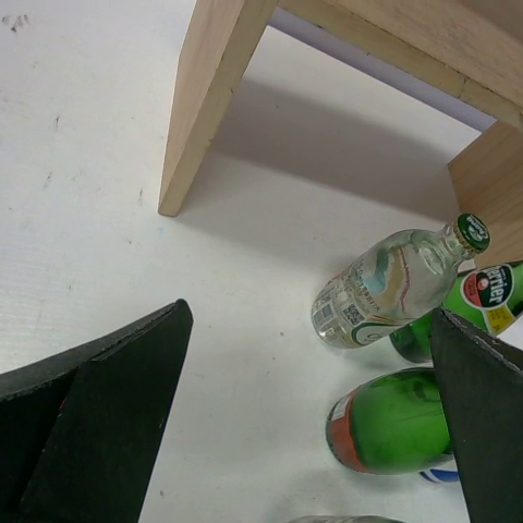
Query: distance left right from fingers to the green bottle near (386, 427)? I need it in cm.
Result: right: 4.5
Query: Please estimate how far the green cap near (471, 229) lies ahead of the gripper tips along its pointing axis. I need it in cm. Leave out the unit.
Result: 10.5
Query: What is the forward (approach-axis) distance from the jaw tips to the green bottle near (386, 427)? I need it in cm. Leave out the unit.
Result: 1.3
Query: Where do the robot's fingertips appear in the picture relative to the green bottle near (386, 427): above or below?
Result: above
